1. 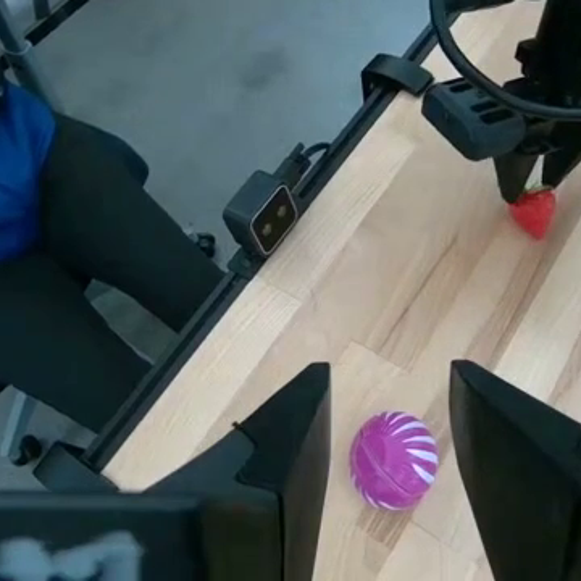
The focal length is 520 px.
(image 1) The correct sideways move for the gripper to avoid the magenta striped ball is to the left.
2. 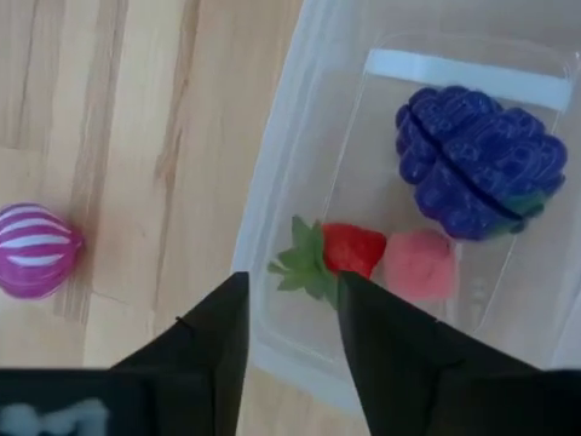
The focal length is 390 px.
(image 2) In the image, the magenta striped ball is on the left.
